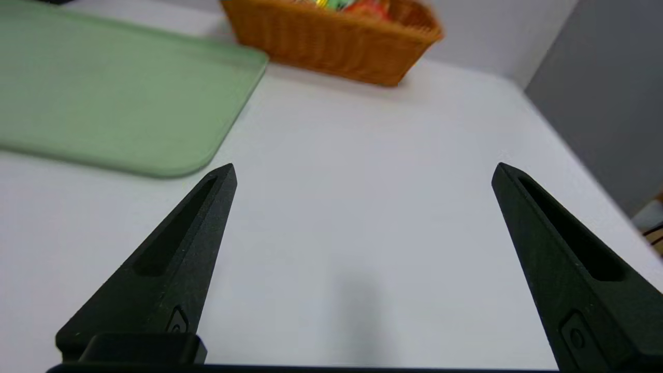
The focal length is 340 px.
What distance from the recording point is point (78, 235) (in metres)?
0.205

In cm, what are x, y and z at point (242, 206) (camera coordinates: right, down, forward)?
(-6.8, 1.3, 24.8)

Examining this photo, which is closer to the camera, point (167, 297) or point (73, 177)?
point (167, 297)

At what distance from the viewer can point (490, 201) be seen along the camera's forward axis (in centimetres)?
31.0

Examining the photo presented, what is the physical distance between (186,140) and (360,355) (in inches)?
8.82

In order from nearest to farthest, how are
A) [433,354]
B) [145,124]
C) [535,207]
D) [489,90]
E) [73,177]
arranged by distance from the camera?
1. [535,207]
2. [433,354]
3. [73,177]
4. [145,124]
5. [489,90]

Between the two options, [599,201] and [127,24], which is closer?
[599,201]

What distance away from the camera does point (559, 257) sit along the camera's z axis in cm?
8.0

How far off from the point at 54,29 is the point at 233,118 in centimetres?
27.8

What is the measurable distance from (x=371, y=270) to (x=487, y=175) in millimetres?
188

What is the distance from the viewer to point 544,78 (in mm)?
601

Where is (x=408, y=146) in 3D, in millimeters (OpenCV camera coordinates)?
(78, -45, 355)

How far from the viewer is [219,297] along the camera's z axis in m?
0.193

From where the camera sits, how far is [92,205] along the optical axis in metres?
0.223

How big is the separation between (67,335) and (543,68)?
0.719m

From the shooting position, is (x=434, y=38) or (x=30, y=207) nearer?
(x=30, y=207)

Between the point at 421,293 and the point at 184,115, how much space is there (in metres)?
0.262

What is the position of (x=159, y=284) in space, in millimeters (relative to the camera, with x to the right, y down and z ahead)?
(-36, 20, 69)

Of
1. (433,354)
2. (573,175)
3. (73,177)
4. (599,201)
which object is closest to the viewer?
(433,354)

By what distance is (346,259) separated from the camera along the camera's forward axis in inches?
9.02

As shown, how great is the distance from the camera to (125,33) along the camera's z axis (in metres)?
0.427

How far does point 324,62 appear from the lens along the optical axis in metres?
0.441

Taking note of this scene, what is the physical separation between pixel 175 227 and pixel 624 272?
106 millimetres
